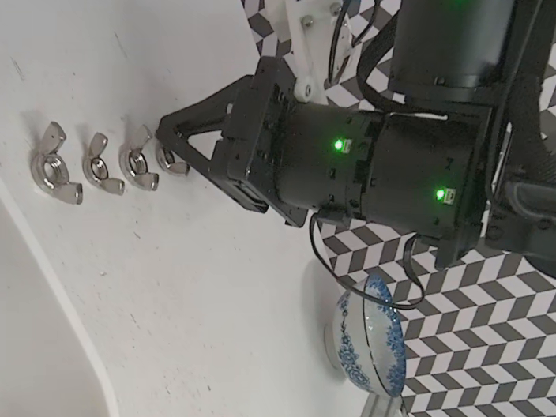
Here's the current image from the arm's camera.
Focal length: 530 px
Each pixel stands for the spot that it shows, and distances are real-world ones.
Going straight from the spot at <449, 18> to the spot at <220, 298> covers 8.5 inches.
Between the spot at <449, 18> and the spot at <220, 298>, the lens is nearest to the spot at <449, 18>.
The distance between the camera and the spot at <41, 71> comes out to 11.2 inches.
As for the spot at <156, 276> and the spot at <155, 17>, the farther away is the spot at <155, 17>.
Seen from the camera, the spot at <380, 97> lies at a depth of 12.2 inches.
